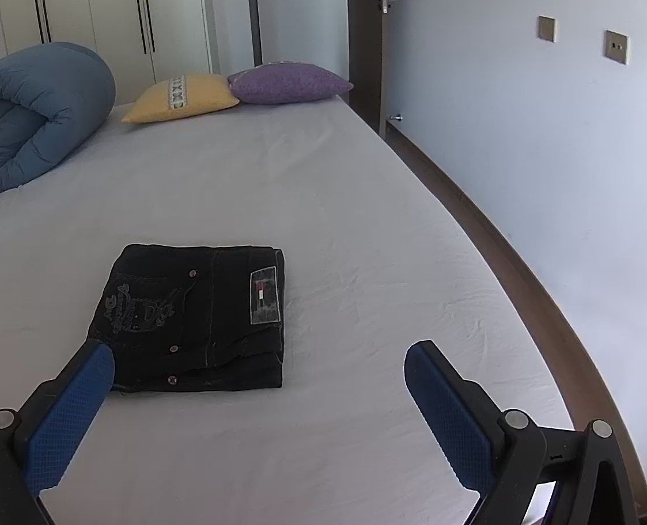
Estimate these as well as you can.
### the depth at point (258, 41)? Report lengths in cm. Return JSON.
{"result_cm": 284.3}

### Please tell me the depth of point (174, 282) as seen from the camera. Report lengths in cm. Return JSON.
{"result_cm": 42.2}

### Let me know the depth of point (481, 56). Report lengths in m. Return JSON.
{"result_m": 1.346}

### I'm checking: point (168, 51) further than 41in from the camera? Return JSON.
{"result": true}

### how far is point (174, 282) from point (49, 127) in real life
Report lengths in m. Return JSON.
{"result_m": 0.886}

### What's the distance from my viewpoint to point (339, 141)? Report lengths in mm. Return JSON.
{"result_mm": 839}

